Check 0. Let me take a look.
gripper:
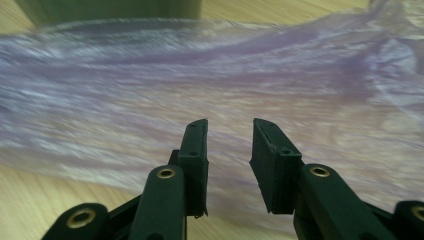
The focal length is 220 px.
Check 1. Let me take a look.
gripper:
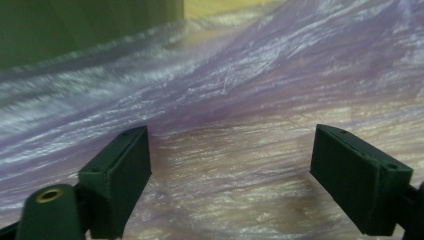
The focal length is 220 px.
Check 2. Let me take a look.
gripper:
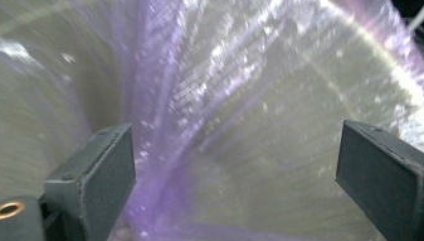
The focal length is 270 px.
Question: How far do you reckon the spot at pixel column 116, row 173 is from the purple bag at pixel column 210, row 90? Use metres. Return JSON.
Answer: {"value_m": 0.087}

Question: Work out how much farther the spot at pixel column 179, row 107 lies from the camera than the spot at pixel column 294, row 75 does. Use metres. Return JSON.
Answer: {"value_m": 0.029}

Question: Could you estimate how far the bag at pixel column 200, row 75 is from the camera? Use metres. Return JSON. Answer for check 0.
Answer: {"value_m": 0.192}

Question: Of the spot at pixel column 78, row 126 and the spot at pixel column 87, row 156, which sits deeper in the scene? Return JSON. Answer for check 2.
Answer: {"value": "spot at pixel column 78, row 126"}

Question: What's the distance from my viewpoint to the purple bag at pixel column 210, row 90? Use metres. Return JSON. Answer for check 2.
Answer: {"value_m": 0.156}

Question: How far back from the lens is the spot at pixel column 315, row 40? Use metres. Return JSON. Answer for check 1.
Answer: {"value_m": 0.171}

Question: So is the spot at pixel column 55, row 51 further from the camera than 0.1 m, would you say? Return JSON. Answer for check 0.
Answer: {"value": true}

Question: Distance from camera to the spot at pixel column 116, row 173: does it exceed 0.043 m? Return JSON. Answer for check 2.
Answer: {"value": true}

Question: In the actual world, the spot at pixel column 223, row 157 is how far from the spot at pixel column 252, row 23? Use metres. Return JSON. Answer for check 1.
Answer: {"value_m": 0.114}

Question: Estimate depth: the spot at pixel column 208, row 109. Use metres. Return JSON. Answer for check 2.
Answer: {"value_m": 0.158}

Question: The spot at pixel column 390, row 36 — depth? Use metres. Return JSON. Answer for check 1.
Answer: {"value_m": 0.177}

